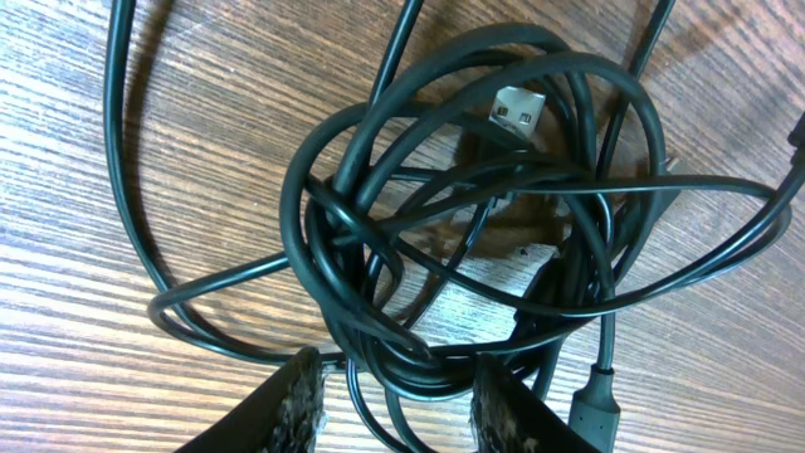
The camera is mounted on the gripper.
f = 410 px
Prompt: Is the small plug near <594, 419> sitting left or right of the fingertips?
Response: Right

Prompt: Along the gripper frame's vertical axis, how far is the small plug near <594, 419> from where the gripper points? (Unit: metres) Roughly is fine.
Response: 0.04 m down

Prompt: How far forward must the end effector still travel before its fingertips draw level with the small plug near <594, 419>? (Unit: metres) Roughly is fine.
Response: Approximately 0.02 m

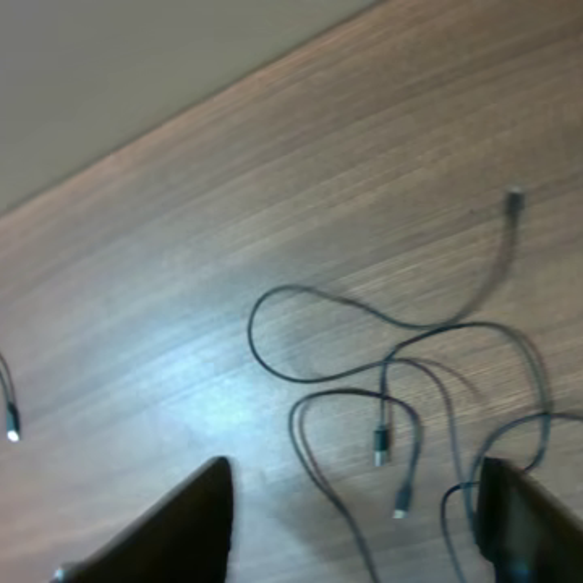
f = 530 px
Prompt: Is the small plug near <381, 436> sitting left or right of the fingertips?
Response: Right

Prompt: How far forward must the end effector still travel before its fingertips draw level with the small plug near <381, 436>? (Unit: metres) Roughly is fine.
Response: Approximately 0.28 m

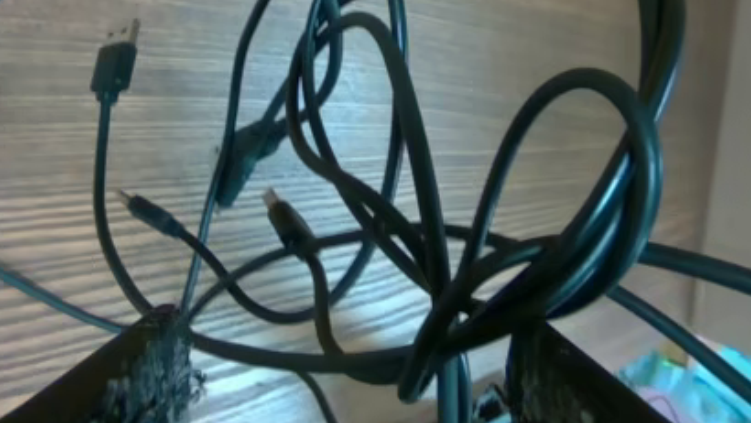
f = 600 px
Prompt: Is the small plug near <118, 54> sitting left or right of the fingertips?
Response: Left

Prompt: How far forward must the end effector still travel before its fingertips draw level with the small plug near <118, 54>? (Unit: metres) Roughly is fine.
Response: Approximately 0.20 m

